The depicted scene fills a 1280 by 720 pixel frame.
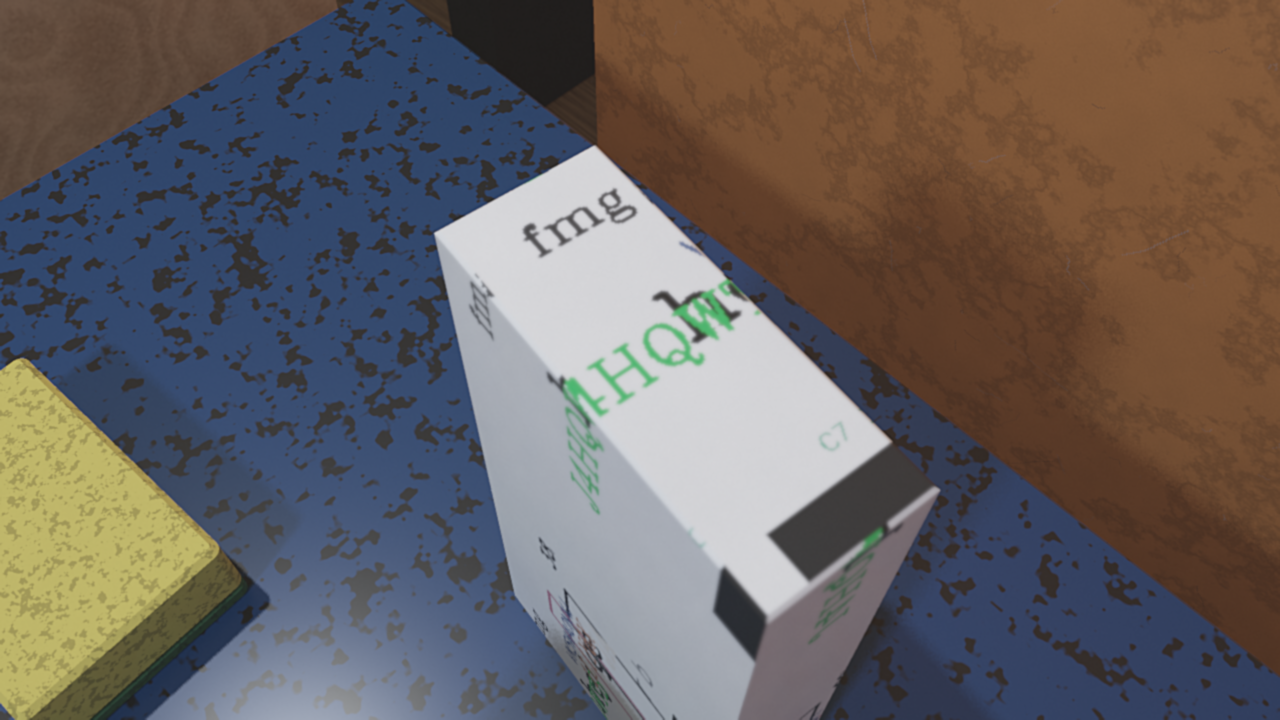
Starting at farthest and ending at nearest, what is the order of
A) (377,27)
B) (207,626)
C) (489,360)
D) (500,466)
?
1. (377,27)
2. (207,626)
3. (500,466)
4. (489,360)

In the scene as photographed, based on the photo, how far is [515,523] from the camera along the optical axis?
296 millimetres

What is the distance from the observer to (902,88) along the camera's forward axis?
524 mm

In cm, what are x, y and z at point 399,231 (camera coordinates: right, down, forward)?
(-9.5, -5.1, 44.4)

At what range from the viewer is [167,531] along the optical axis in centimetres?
33.8

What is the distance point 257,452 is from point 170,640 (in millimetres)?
72

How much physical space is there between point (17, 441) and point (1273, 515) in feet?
1.682

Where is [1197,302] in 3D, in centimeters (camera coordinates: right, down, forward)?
(23.4, -2.4, 47.2)

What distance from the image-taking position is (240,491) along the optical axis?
38.2 centimetres

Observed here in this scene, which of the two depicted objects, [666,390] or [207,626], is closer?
[666,390]

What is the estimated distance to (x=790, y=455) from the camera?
184 mm

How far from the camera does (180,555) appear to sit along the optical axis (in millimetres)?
334

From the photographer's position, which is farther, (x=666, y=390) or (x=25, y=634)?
(x=25, y=634)

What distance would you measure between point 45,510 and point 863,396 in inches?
10.65

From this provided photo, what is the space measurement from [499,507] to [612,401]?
0.404ft

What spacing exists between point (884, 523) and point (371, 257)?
304 mm

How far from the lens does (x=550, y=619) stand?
13.00 inches

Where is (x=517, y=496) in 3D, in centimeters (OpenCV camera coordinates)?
(-3.0, 3.3, 27.5)

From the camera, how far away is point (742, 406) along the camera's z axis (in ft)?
0.618

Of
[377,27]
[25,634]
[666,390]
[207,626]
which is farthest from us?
[377,27]

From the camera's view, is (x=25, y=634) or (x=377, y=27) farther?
(x=377, y=27)

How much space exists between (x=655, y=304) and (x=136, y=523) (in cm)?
21.6

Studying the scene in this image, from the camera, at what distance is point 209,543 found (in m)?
0.336
